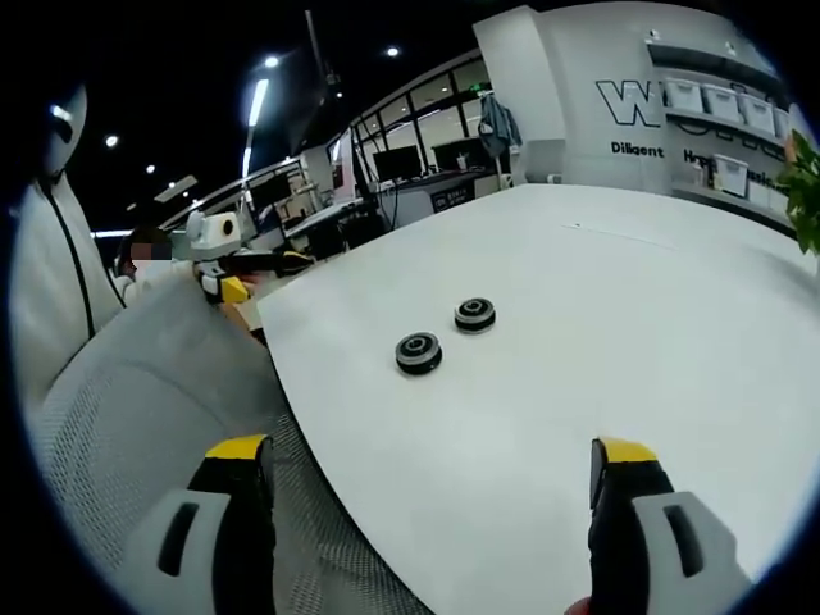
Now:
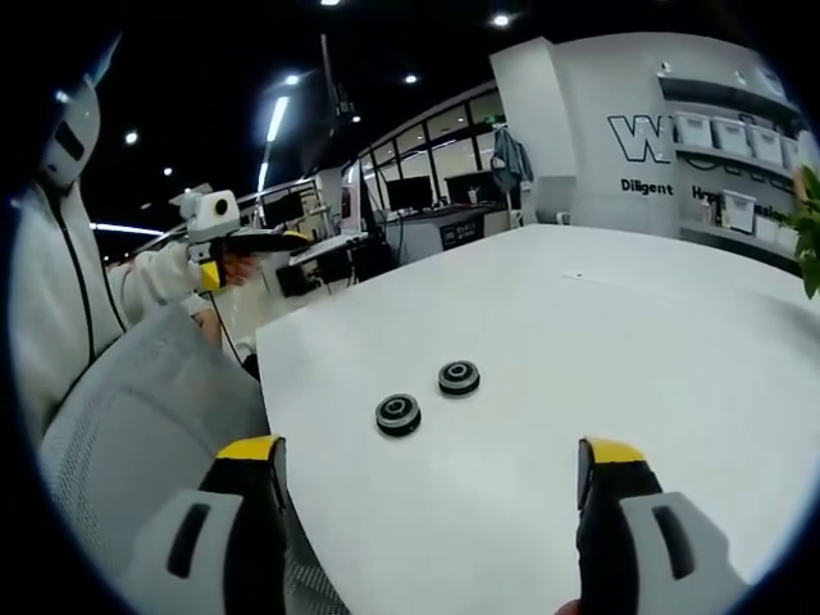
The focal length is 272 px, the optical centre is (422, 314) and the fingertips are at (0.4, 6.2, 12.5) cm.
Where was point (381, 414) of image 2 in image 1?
[401, 352]
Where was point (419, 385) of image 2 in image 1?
[437, 323]
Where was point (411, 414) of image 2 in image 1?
[432, 351]
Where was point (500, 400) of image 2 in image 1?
[515, 337]
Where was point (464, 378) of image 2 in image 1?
[480, 313]
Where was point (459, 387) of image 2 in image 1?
[475, 322]
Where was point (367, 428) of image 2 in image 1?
[385, 371]
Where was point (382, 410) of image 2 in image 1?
[402, 348]
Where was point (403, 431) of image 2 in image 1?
[424, 368]
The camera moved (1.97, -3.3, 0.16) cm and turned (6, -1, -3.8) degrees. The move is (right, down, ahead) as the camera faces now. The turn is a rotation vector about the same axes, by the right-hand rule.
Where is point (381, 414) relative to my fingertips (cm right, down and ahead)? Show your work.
In image 1: (401, 352)
Lens distortion: too large to triangulate
Estimated depth ≈ 24.1 cm
Right of the camera ≈ -3.9 cm
Down from the camera ≈ 9.4 cm
Offset = (right, down, depth) - fingertips = (-3.9, 9.4, 24.1) - (0.4, 6.2, 12.5) = (-4.3, 3.2, 11.6) cm
Between the fingers? no
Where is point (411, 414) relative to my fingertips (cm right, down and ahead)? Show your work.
In image 1: (432, 351)
Lens distortion: too large to triangulate
Estimated depth ≈ 23.6 cm
Right of the camera ≈ -1.0 cm
Down from the camera ≈ 9.1 cm
Offset = (right, down, depth) - fingertips = (-1.0, 9.1, 23.6) - (0.4, 6.2, 12.5) = (-1.4, 2.9, 11.1) cm
Between the fingers? no
